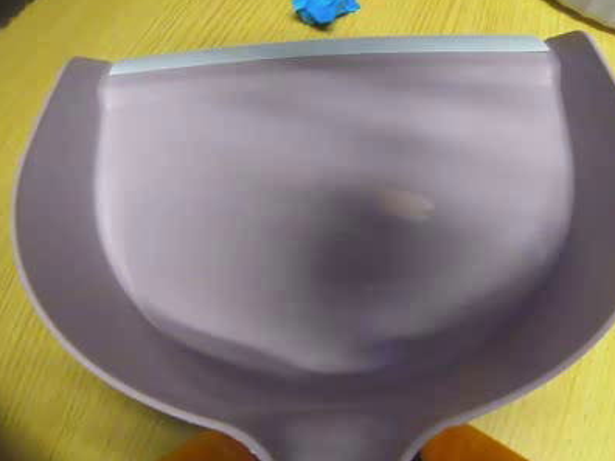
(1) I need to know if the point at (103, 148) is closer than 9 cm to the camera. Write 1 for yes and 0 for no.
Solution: 0
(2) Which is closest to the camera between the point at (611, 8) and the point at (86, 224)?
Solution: point at (86, 224)
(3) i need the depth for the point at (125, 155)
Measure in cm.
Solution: 18.9
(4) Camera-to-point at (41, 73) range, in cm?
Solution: 27.1
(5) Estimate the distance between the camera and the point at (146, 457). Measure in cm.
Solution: 18.7
